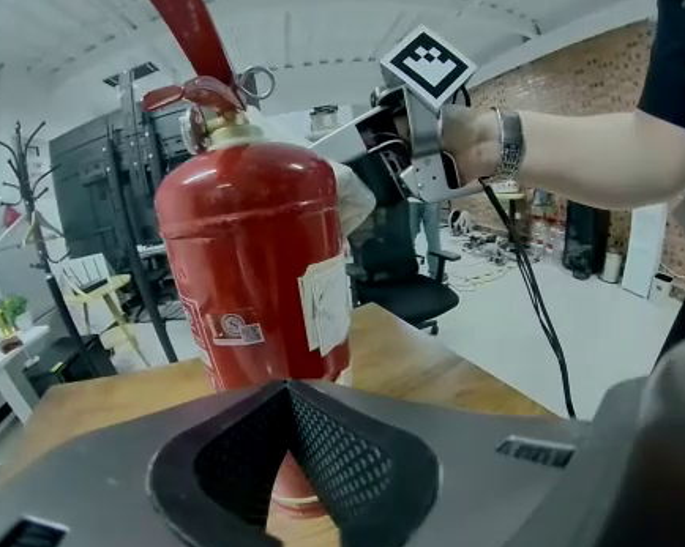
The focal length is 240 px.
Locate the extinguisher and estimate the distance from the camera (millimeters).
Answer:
(254, 254), 112 millimeters

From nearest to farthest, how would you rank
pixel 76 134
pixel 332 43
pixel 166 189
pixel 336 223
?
pixel 166 189 < pixel 336 223 < pixel 76 134 < pixel 332 43

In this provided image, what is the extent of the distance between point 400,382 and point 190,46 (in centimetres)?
52.7

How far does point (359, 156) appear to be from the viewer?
205 mm

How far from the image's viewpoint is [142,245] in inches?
33.23

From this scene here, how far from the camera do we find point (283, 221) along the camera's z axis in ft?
0.376

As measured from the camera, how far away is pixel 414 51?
0.159 m

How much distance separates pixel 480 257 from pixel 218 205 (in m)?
3.309

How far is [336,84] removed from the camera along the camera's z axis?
9.553ft

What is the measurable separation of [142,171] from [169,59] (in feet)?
7.343

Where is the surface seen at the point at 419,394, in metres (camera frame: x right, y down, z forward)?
(0.142, 0.215, 0.411)

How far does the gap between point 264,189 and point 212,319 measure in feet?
0.255

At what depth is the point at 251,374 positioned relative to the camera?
13.4 centimetres

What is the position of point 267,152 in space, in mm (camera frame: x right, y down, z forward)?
(-38, -65, 112)

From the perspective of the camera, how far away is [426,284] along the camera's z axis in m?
1.484

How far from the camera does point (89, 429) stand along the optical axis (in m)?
0.265

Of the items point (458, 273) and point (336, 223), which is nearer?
point (336, 223)

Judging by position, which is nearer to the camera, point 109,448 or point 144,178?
point 109,448
